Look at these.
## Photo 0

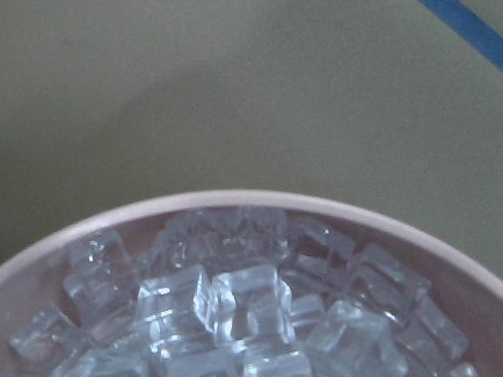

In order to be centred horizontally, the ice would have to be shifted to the left.
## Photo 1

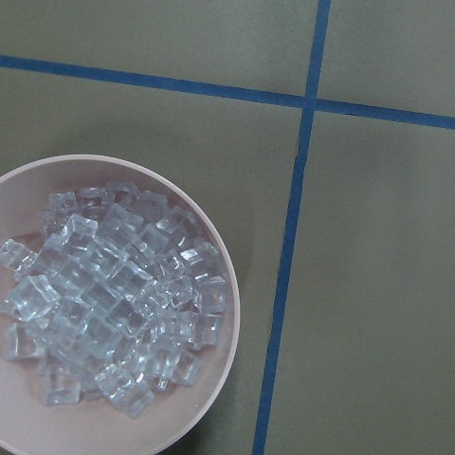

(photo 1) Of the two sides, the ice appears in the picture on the left.
